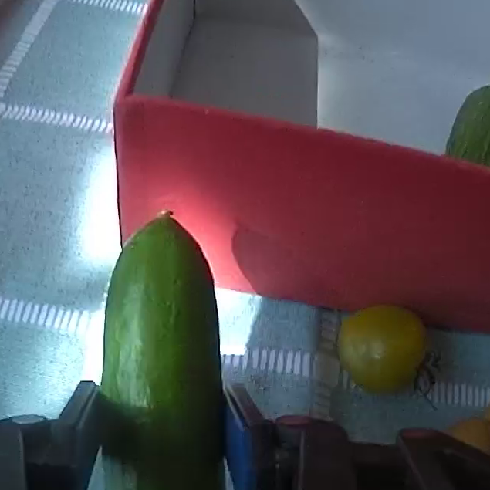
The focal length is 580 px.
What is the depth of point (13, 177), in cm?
26.1
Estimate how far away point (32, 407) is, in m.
0.207
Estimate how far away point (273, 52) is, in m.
0.308
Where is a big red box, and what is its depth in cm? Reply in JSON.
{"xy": [414, 244], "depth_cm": 18.0}
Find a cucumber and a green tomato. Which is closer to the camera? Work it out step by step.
Cucumber: at (161, 375), depth: about 13.4 cm
Green tomato: at (381, 348), depth: about 19.6 cm
Depths: 13.4 < 19.6
Answer: cucumber
